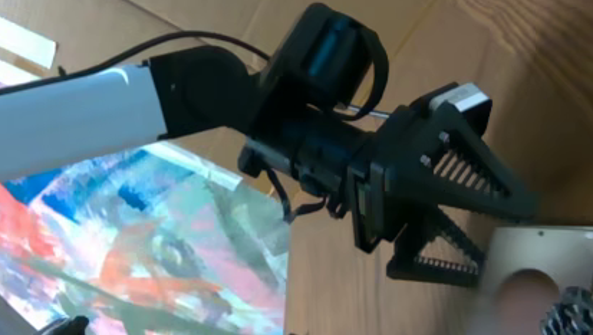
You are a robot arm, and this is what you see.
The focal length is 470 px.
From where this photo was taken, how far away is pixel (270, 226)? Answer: 954 mm.
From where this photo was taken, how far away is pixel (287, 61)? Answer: 340 mm.
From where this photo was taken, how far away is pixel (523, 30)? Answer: 431 mm.
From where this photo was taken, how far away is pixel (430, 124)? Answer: 272 mm.
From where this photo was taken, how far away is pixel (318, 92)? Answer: 342 mm.
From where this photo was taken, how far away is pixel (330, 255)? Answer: 607 mm.
